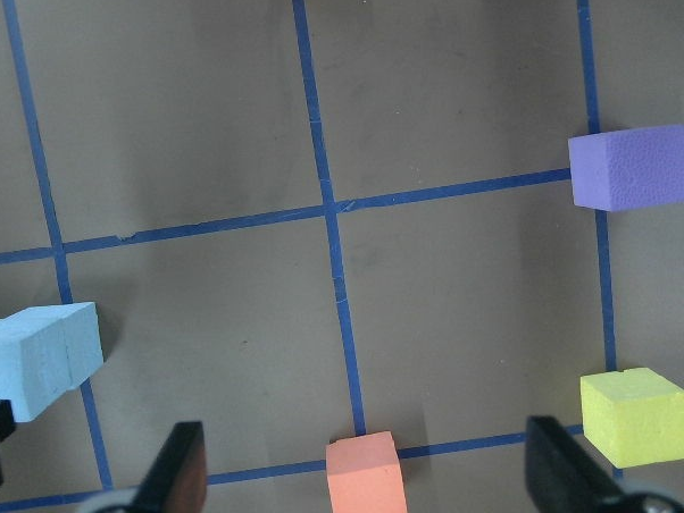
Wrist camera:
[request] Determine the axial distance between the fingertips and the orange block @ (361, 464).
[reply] 10.6 inches.
